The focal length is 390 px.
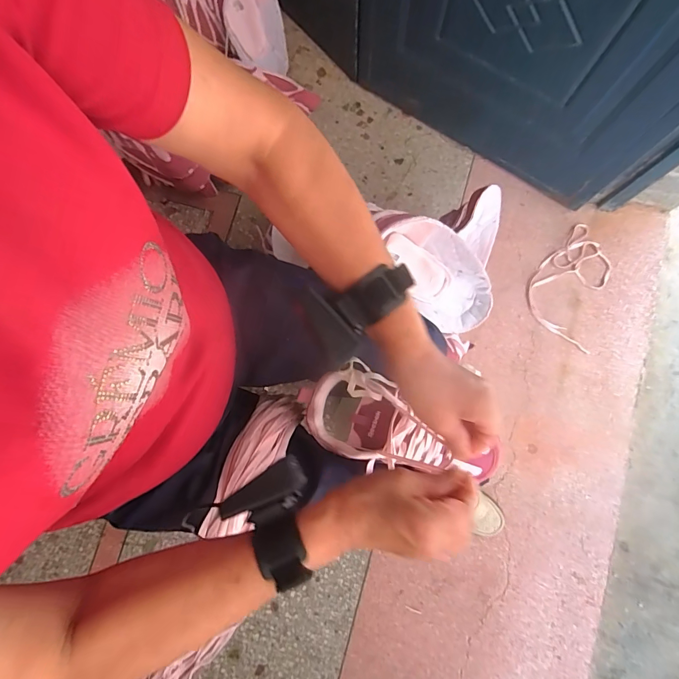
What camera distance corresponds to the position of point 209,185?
2.926ft

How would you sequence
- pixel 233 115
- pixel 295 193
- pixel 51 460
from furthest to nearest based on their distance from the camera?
1. pixel 295 193
2. pixel 233 115
3. pixel 51 460

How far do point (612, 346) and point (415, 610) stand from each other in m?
0.775

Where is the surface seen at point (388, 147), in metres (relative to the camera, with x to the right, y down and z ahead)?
(0.125, -0.493, 1.004)

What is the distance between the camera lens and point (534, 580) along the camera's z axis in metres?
0.887

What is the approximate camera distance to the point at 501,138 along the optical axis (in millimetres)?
901

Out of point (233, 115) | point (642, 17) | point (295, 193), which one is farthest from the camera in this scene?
point (642, 17)

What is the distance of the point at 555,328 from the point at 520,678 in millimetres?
800

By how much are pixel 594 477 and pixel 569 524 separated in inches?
4.93

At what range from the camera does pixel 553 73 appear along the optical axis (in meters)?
0.713

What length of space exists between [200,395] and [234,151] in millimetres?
220

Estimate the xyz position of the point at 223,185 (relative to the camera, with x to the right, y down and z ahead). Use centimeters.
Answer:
(-29.6, -39.2, 99.7)

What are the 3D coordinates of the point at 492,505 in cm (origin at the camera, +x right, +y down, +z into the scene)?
(33.9, 36.8, 86.6)

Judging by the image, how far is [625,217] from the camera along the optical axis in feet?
3.284

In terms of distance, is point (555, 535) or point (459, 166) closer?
point (555, 535)

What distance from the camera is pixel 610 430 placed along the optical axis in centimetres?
93.3

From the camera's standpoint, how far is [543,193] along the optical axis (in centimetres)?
98.4

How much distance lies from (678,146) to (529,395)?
1.875 feet

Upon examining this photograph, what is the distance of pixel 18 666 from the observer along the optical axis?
0.715 feet

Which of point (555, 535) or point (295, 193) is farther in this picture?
point (555, 535)

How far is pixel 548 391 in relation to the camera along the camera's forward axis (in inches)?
36.78

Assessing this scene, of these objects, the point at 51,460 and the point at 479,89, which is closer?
the point at 51,460

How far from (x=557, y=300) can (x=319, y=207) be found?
867mm
